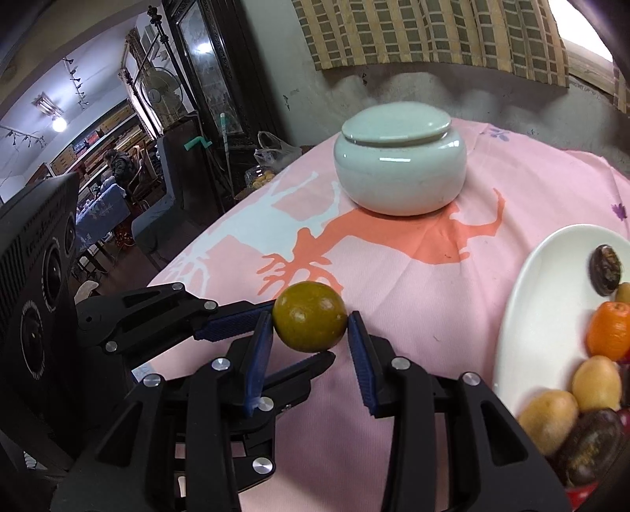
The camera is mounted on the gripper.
check: width of the round yellow-green citrus fruit < 0.02 m?
(A) No (B) Yes
-> A
The round yellow-green citrus fruit or the pale green lidded ceramic jar, farther from camera?
(A) the round yellow-green citrus fruit (B) the pale green lidded ceramic jar
-> B
